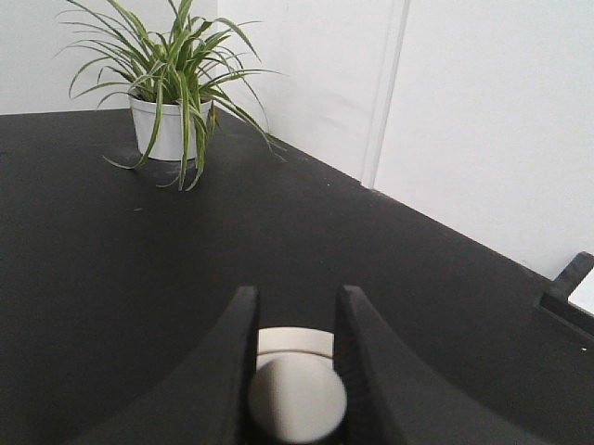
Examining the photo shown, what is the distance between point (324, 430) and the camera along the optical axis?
0.086m

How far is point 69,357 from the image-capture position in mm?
487

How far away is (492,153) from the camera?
2.560 feet

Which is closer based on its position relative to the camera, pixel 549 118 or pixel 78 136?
pixel 549 118

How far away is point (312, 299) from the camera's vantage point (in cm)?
62.0

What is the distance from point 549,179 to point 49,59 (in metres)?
1.148

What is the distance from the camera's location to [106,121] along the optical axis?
120.5 cm

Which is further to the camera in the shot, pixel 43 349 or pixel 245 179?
pixel 245 179

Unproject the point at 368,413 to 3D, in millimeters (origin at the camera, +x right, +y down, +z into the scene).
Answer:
(12, 34, 76)

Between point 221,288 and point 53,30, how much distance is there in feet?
2.950

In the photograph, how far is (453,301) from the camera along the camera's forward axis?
65.2cm

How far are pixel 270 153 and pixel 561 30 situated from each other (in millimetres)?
664

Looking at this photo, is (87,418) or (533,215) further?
(533,215)

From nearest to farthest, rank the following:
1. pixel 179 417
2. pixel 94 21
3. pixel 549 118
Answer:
pixel 179 417 < pixel 549 118 < pixel 94 21

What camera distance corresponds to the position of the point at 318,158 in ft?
3.760

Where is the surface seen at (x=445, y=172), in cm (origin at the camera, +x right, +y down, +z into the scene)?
(28.0, -6.4, 86.2)

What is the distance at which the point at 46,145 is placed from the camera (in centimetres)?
102.1

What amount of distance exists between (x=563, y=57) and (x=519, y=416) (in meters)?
0.495

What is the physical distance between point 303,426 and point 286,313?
512 mm

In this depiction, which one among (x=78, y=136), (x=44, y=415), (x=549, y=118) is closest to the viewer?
(x=44, y=415)

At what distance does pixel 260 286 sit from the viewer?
0.638 meters

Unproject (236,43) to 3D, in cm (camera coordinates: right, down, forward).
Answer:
(-16.9, -46.8, 131.3)

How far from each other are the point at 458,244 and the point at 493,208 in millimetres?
86
